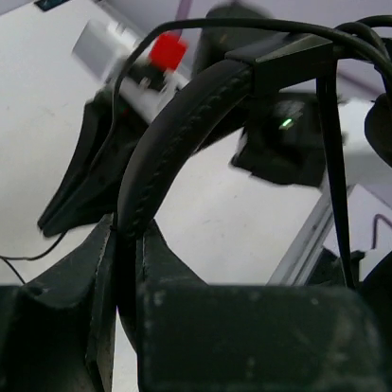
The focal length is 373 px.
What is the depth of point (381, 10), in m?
0.554
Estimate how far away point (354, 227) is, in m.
0.732
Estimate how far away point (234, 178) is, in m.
0.712
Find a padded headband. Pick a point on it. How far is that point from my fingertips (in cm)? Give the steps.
Where the fingertips would meet: pixel (130, 225), depth ≈ 14.9 cm
Padded headband: pixel (170, 137), depth ≈ 11.2 cm
Forward = object depth − fingertip depth = 11.2 − 14.9 = -3.7 cm
Right of the fingertips ≈ 1.3 cm
Down from the fingertips ≈ -3.0 cm
Distance = √(forward² + right² + down²) = √((-3.7)² + 1.3² + (-3.0)²) = 4.9 cm
